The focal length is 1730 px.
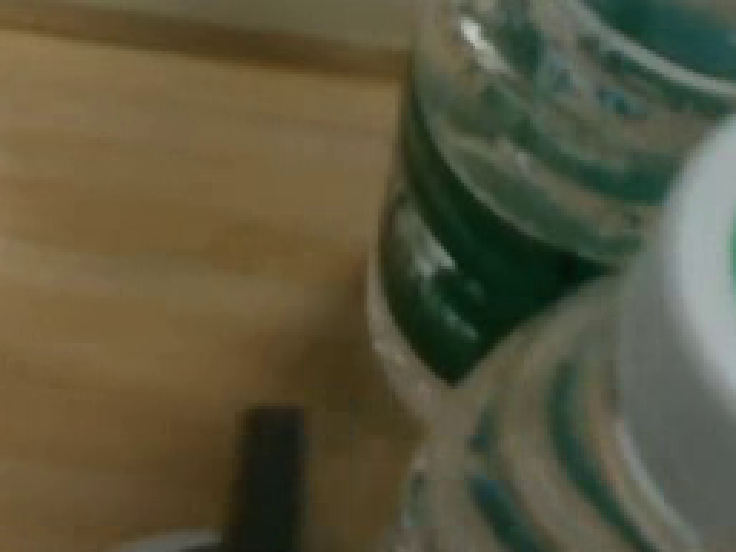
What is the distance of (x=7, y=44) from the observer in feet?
1.05

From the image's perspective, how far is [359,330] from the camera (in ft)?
0.98

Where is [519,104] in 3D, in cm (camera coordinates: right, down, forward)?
(1.6, -1.9, 18.6)

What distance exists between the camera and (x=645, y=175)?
0.19 metres

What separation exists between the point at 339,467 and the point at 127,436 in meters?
0.04

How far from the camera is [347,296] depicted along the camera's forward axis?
30.3 cm

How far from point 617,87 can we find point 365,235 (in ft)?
0.44

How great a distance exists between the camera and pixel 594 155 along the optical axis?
0.19m

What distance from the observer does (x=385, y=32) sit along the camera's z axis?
315 millimetres

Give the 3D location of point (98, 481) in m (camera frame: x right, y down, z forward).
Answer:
(-0.044, 0.034, 0.288)

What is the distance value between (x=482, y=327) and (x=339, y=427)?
0.233ft

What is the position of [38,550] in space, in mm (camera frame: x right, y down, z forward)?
(-53, 44, 282)

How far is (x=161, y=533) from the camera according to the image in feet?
0.95

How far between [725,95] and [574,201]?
2.6cm

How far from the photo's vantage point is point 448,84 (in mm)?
196

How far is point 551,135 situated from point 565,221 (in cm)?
1.4

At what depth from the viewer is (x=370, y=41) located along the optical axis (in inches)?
12.46

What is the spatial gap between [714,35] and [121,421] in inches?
6.03
